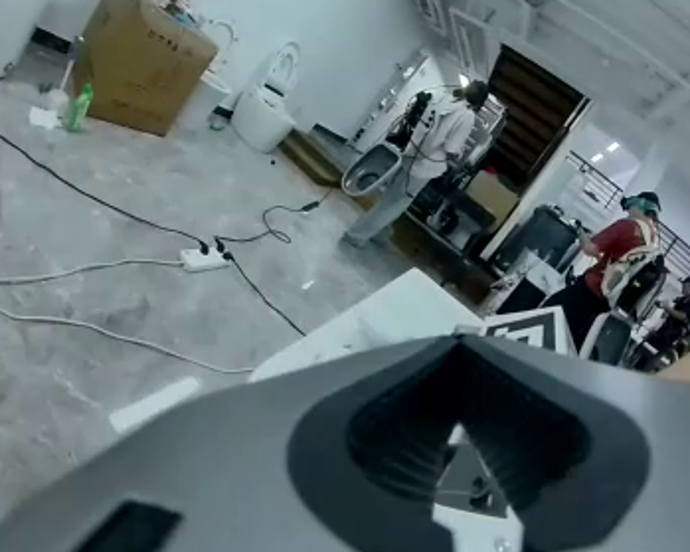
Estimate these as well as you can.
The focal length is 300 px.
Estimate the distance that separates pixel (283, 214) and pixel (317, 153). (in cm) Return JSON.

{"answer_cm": 162}

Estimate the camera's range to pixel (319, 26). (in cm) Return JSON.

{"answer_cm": 250}

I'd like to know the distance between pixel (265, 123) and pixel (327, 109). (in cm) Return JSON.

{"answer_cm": 139}

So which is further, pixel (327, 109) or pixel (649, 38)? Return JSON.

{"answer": "pixel (327, 109)"}

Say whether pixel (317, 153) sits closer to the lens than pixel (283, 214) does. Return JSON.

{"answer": false}

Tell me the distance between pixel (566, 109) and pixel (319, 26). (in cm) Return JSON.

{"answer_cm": 324}

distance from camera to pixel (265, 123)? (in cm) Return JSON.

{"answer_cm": 267}

